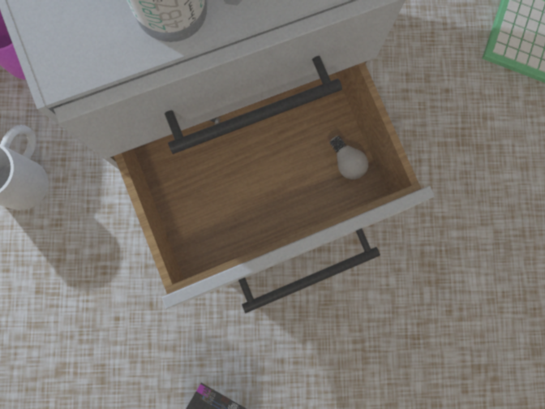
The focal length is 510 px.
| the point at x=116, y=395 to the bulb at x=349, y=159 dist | 17.5 inches |
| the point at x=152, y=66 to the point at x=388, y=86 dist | 18.9 inches |
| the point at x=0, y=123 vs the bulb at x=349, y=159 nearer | the bulb at x=349, y=159 |
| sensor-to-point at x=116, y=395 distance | 27.5 inches |
